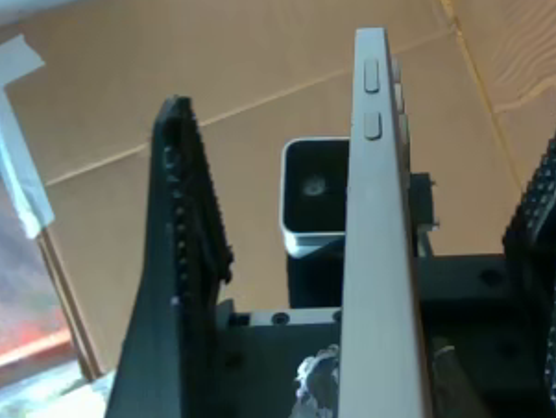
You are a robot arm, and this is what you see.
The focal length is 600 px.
How far is point (146, 36) from where the picture was taken (centimeters)? Return JSON.
Answer:
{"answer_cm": 79.0}
Report the depth value at point (69, 265). (Unit: centimeters) Return JSON.
Answer:
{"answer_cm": 80.8}
Estimate the distance that separates point (204, 289) and point (444, 91). (Unit: centimeters) Return JSON.
Answer:
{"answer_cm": 65.4}
What is the depth value of point (514, 274) (centimeters)? Return JSON.
Answer:
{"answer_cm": 17.3}
how far away is point (204, 289) from the camera in this shot
(Unit: centimeters) Return JSON.
Answer:
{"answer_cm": 15.6}
